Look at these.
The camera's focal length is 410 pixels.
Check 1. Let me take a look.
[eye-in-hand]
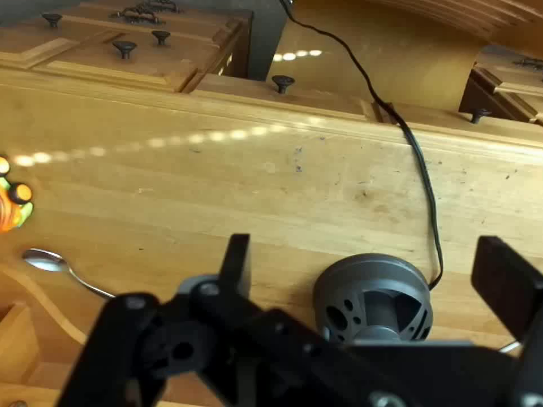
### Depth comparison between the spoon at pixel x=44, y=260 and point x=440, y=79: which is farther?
point x=440, y=79

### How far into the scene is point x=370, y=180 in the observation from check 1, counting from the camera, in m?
approximately 0.518 m

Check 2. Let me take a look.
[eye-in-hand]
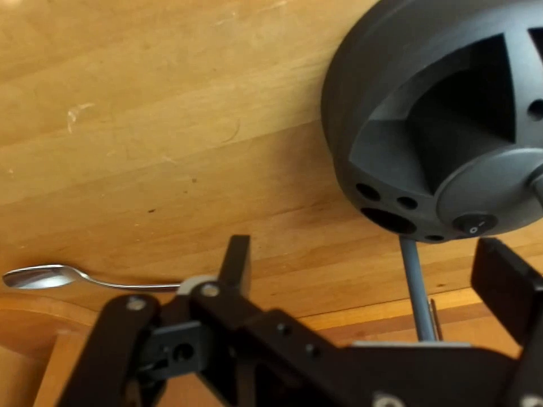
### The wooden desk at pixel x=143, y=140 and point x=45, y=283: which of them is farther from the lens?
point x=45, y=283

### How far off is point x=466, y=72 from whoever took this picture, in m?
approximately 0.218 m

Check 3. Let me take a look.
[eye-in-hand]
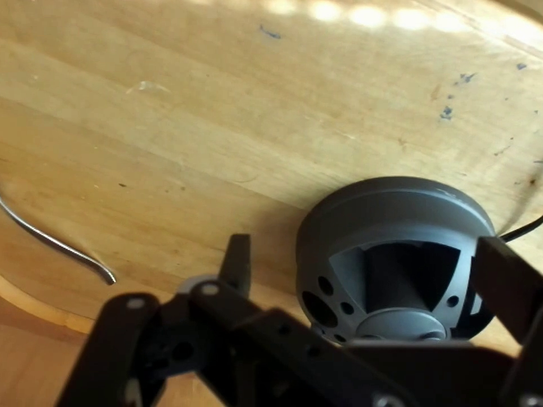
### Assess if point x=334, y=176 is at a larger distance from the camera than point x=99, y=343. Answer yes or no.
yes

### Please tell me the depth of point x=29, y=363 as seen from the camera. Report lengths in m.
approximately 0.494 m

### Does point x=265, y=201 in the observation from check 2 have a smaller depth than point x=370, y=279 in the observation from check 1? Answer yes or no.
yes

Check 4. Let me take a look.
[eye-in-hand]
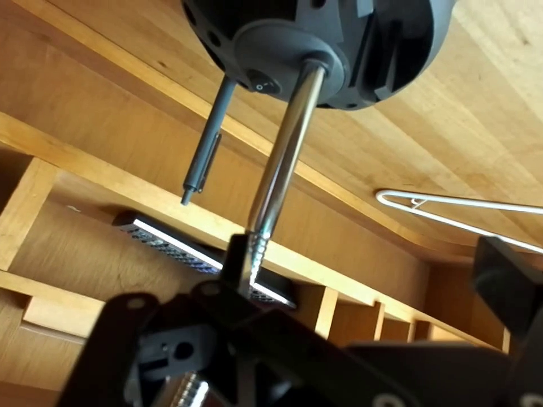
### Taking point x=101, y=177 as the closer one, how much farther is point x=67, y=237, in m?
approximately 0.115 m

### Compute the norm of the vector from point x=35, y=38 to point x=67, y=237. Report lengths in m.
approximately 0.198 m

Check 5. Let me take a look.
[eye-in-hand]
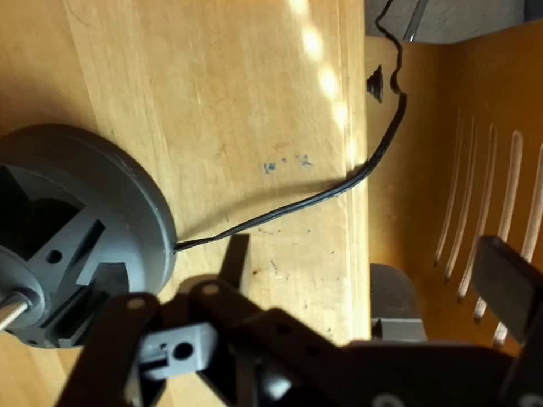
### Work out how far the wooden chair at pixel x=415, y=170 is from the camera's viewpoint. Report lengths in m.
approximately 0.598 m

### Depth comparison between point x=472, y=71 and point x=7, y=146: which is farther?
point x=472, y=71

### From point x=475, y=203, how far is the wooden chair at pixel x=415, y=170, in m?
approximately 0.154 m

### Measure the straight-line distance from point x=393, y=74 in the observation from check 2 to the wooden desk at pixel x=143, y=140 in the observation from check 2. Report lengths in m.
approximately 0.177 m

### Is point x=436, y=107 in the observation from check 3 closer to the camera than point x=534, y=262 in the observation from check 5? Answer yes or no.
yes

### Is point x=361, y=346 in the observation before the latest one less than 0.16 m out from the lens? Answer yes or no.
yes

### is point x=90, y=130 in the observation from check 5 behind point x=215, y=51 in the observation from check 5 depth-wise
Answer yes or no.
yes

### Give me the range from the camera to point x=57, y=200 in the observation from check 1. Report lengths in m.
approximately 0.578 m

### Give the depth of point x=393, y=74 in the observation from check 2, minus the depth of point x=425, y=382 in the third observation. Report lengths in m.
0.111 m

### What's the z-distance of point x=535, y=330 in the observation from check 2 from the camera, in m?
approximately 0.090 m

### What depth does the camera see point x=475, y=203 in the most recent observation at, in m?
approximately 0.452 m

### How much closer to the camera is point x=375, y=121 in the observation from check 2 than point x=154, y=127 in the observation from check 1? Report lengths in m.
0.267 m

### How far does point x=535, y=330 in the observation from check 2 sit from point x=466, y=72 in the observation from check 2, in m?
approximately 0.167 m

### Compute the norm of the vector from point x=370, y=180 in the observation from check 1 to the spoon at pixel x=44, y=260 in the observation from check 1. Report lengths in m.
approximately 0.481 m

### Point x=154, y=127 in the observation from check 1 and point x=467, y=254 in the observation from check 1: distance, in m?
approximately 0.447 m

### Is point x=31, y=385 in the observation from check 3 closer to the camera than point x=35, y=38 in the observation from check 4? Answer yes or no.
no

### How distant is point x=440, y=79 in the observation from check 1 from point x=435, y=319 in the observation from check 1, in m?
approximately 0.436 m

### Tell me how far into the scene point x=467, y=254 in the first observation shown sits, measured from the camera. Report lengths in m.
approximately 0.566 m

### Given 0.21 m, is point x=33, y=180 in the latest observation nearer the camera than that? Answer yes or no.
no

